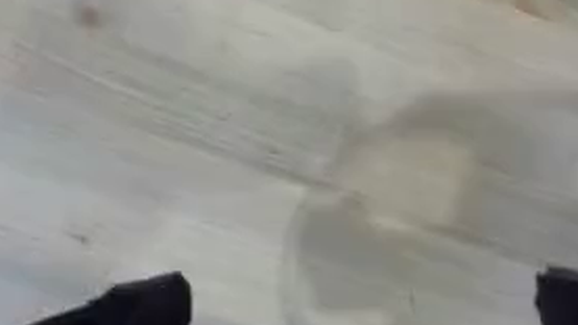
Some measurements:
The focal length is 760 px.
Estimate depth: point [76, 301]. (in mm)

472 mm.

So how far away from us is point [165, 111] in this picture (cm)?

46.0 cm.

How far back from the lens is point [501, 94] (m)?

0.438 m.

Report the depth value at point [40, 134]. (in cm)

46.9 cm.

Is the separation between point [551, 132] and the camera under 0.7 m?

Yep.

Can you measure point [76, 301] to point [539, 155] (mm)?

291 mm.

